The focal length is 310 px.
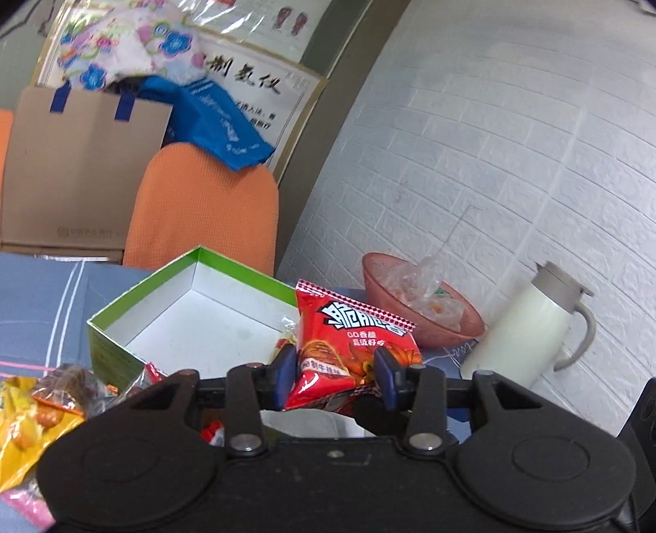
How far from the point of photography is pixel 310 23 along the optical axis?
0.702 meters

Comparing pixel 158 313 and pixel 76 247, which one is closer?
pixel 158 313

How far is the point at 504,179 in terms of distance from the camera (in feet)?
1.799

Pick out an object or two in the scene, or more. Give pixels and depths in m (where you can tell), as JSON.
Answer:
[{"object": "small clear-wrapped snack", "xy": [286, 332]}, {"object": "blue plastic bag", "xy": [217, 123], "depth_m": 0.561}, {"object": "blue-grey tablecloth", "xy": [37, 303]}, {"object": "white brick wall", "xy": [513, 165], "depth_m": 0.531}]

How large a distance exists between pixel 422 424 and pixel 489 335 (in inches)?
17.96

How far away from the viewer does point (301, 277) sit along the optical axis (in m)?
1.078

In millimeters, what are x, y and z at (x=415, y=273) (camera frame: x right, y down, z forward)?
(133, -13, 509)

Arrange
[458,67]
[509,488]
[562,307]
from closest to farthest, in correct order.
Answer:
[509,488] → [562,307] → [458,67]

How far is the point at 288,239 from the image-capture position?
1.164 meters

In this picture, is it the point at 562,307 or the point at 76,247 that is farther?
the point at 76,247

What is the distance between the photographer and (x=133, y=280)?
1.073 ft

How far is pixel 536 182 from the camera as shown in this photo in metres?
0.493

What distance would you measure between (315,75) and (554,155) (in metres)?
0.746

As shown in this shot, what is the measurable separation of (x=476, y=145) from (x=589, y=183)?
0.914ft

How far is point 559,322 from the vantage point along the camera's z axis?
37.1 cm

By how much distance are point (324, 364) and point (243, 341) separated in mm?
234

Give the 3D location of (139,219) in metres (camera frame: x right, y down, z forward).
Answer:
(-0.396, -0.124, 0.508)

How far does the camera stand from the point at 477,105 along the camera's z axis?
0.591 meters
